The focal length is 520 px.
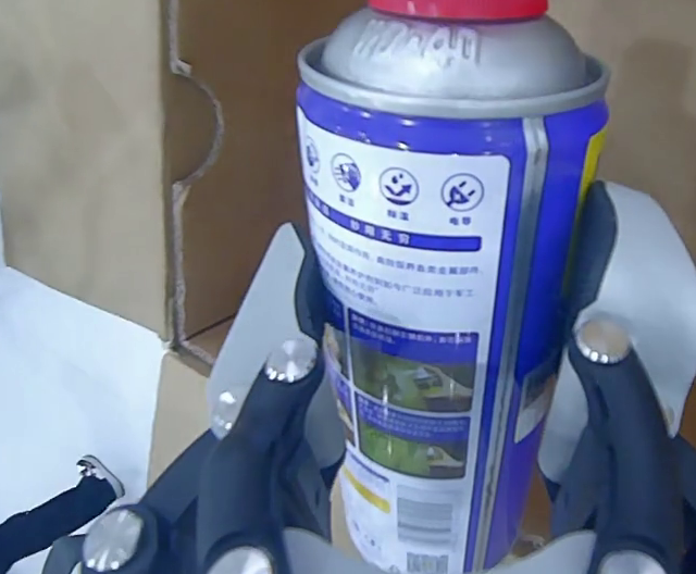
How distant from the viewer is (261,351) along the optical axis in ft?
0.321

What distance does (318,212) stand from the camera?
0.106 meters

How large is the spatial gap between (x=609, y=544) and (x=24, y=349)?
9.125ft

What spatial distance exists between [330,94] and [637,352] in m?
0.069

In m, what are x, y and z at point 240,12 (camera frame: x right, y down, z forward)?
(-0.052, -0.126, 0.240)

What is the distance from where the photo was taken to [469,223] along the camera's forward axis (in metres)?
0.089

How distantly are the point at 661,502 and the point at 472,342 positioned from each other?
0.047 metres

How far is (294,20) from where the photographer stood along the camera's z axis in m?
0.265

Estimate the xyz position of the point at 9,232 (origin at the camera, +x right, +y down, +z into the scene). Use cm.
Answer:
(-19.2, -3.2, 32.7)

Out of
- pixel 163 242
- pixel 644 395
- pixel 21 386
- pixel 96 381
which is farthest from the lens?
pixel 21 386

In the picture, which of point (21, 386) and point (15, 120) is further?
point (21, 386)

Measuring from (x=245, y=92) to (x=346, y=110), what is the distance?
0.192 metres

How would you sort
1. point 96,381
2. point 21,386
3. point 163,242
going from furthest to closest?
point 21,386 > point 96,381 > point 163,242

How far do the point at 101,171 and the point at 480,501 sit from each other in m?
0.234

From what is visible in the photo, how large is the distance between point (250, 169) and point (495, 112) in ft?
0.718

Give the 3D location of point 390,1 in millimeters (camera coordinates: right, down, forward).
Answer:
(6, -51, 88)

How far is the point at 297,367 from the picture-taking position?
89mm

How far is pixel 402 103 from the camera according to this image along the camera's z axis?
8.3 cm

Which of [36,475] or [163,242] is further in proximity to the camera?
[36,475]

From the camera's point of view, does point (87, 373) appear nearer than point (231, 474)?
No

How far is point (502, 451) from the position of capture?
122 mm

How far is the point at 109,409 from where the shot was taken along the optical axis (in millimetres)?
2151

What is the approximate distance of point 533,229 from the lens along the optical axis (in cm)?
9.0
